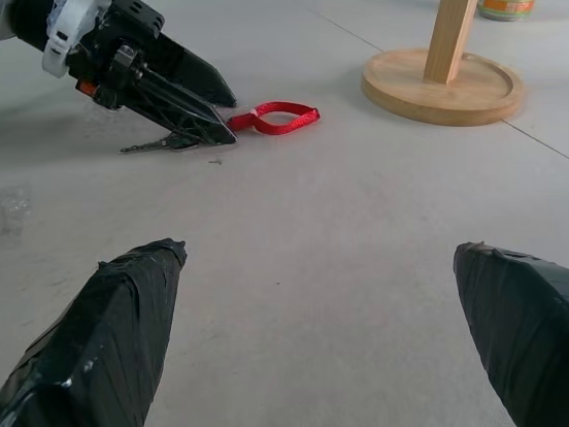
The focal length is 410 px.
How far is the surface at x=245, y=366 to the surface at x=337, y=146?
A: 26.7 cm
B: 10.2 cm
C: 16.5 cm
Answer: C
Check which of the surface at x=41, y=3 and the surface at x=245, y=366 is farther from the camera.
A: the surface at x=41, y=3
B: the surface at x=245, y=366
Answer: A
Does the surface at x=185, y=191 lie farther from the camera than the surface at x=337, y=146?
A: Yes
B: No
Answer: B
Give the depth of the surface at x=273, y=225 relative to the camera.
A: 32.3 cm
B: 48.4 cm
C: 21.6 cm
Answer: C
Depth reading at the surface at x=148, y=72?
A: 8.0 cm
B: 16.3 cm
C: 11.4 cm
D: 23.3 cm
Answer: D
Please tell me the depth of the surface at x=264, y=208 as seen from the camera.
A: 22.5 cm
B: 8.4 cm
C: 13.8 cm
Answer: A
